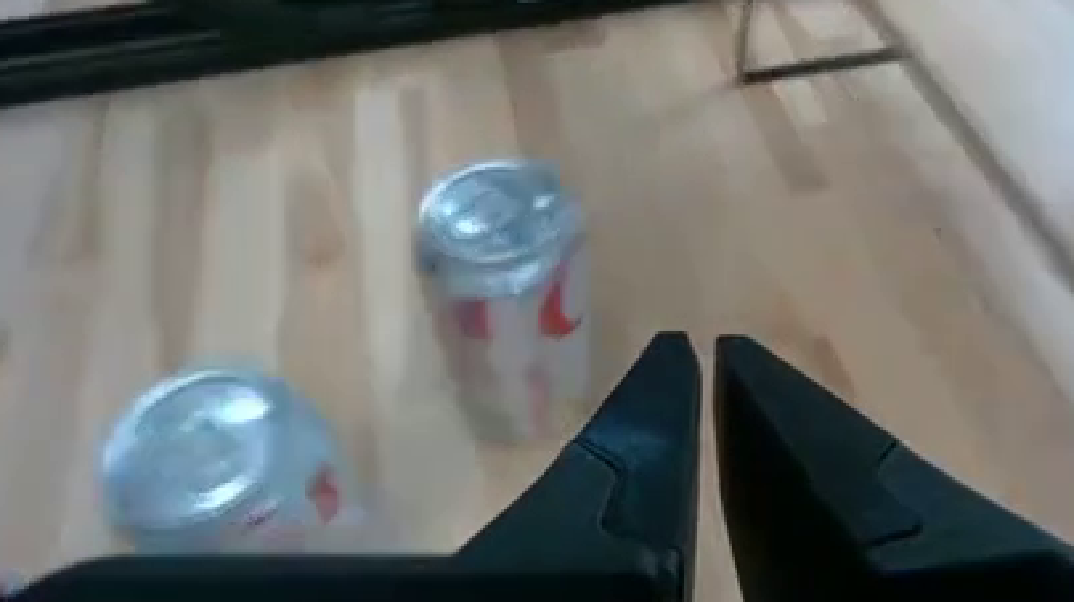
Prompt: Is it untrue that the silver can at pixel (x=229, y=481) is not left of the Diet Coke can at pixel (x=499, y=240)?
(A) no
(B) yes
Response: (B)

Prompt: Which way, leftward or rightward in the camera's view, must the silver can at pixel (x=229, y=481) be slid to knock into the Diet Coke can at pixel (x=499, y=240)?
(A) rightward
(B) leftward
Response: (A)

